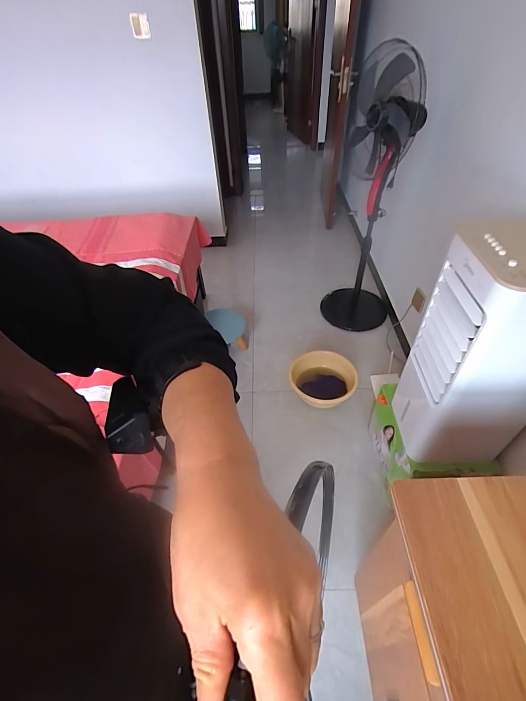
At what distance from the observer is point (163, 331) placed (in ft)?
0.889

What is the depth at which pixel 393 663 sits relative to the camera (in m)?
0.711

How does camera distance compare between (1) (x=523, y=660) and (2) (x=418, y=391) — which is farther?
(2) (x=418, y=391)

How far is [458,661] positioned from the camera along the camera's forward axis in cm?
43.2

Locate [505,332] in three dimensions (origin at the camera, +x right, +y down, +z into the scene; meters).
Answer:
(0.487, -0.036, 0.692)

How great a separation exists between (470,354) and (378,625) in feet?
2.124

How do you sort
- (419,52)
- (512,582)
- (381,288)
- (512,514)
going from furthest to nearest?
1. (381,288)
2. (419,52)
3. (512,514)
4. (512,582)

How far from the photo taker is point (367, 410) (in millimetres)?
1539

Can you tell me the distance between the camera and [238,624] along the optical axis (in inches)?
5.66

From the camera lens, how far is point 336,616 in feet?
3.462

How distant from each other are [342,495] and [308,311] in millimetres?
1070

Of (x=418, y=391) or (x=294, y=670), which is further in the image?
(x=418, y=391)

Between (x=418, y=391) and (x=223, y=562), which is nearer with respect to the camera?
(x=223, y=562)

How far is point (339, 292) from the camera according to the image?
6.857ft

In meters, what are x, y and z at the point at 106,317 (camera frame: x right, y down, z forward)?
(-0.119, -0.025, 0.261)

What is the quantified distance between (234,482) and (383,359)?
1636 millimetres

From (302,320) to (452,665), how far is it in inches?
65.19

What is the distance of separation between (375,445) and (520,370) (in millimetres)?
694

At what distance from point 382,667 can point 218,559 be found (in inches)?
36.37

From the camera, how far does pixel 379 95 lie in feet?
4.163

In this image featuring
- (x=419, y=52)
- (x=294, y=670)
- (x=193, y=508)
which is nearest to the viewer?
(x=294, y=670)

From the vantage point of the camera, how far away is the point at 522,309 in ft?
2.112

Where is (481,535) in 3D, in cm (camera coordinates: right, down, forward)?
(34.2, 29.0, 53.9)
